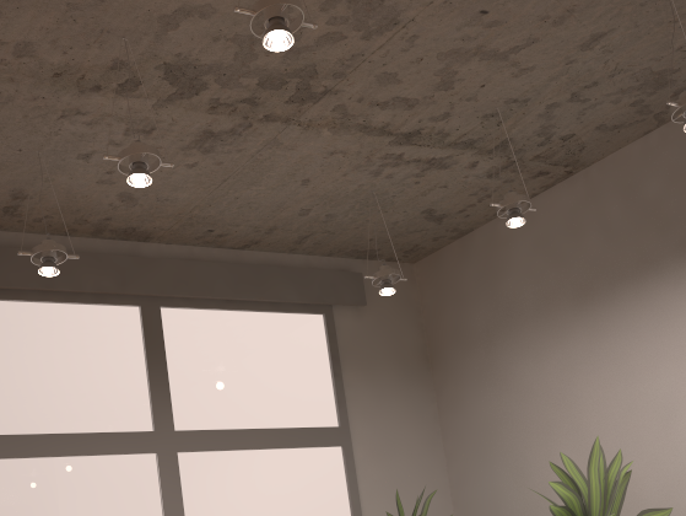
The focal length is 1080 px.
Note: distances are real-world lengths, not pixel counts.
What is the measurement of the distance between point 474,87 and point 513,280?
1487mm

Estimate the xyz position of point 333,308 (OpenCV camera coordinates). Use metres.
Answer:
(-0.05, 0.26, 5.63)

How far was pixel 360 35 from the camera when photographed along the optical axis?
3.67 metres

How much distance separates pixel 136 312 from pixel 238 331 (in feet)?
1.74

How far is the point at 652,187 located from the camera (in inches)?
187

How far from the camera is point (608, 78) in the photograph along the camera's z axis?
4.24 meters

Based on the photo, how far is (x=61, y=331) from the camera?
473 centimetres

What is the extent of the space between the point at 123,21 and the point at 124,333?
6.13ft

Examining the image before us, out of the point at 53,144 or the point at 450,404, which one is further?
the point at 450,404

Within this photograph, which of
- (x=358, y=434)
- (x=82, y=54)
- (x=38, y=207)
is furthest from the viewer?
(x=358, y=434)

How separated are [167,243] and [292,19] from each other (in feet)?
6.32

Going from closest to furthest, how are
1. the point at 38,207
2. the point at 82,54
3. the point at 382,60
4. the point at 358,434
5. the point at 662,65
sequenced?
the point at 82,54 → the point at 382,60 → the point at 662,65 → the point at 38,207 → the point at 358,434

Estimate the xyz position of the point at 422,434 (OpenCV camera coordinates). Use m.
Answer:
(0.42, 0.92, 5.68)

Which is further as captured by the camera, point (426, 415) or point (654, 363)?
point (426, 415)

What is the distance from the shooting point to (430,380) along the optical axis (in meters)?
5.83

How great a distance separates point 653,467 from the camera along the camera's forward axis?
459cm

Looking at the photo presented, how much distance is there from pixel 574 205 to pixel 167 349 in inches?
78.2

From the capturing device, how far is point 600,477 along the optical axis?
4028 millimetres

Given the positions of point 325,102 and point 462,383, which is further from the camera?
point 462,383

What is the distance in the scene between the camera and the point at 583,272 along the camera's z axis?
5027 millimetres

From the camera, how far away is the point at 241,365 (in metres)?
5.19

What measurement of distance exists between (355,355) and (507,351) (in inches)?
30.7

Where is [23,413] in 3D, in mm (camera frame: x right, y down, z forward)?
(-1349, 648, 4500)
